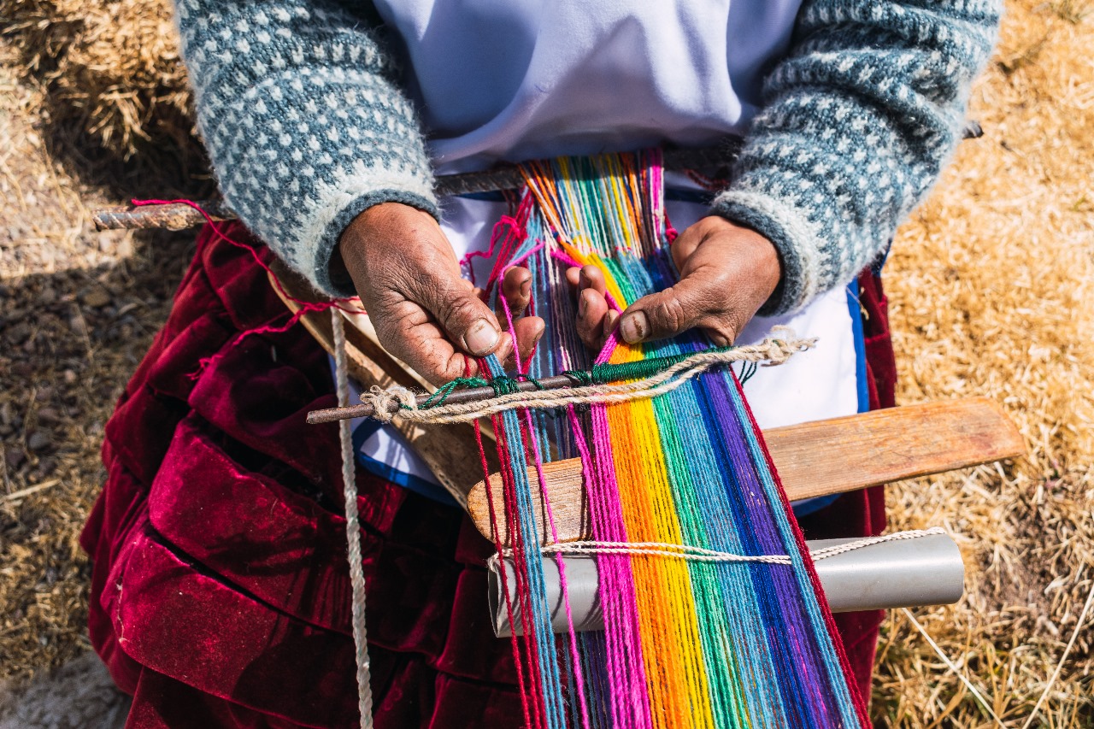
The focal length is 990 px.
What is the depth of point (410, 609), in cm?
88.7
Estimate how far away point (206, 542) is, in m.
0.88
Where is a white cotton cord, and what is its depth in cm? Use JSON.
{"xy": [711, 553], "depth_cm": 65.7}
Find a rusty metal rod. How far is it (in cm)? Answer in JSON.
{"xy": [449, 398], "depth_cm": 67.9}
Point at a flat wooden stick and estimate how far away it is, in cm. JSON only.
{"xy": [813, 459], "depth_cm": 74.7}
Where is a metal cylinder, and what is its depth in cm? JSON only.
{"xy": [836, 573], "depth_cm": 69.2}
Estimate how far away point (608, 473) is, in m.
0.69
